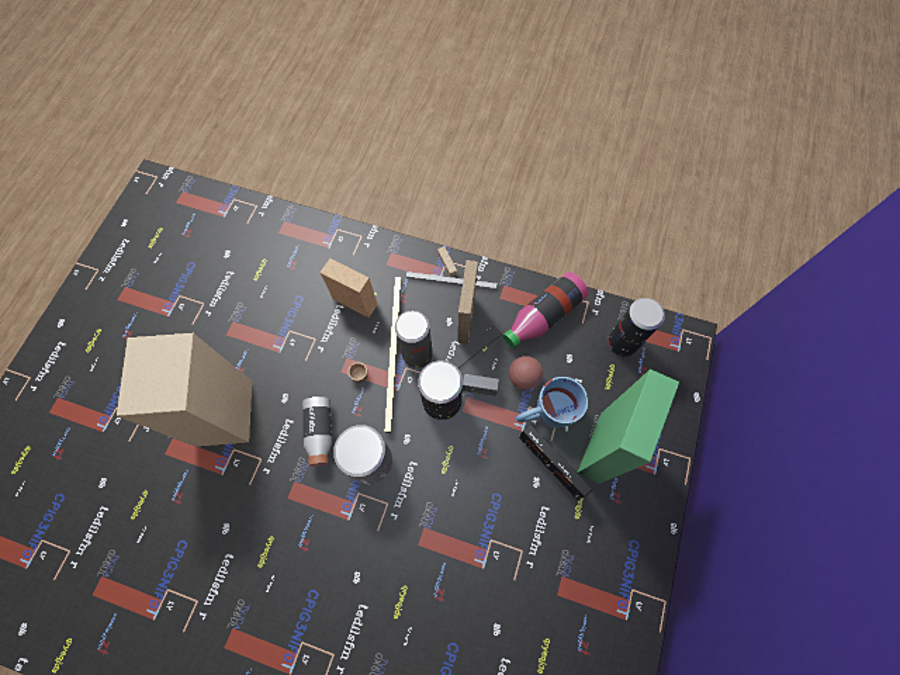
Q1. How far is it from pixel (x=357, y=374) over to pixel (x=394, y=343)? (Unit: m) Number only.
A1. 0.08

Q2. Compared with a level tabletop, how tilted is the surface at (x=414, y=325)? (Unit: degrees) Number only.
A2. 0

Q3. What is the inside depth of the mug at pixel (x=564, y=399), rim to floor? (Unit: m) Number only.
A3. 0.06

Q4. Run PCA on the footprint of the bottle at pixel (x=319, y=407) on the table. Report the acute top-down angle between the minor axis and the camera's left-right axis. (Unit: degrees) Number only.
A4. 6

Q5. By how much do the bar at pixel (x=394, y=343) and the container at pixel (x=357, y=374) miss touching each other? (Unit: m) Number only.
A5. 0.04

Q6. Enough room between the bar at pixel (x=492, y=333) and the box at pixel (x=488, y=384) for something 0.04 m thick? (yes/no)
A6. No

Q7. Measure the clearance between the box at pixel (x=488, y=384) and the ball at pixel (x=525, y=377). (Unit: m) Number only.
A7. 0.02

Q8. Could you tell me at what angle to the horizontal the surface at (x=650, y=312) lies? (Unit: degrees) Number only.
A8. 0

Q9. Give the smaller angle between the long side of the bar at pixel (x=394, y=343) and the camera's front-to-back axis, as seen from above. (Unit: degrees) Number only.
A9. 3

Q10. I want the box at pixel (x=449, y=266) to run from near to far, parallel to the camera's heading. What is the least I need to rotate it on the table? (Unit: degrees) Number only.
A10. 24

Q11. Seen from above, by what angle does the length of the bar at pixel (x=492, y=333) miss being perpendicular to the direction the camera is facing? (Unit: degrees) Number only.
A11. 39

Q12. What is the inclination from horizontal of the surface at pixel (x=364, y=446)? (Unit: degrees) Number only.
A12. 0

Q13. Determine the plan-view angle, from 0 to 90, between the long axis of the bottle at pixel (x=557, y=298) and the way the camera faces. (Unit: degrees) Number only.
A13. 50

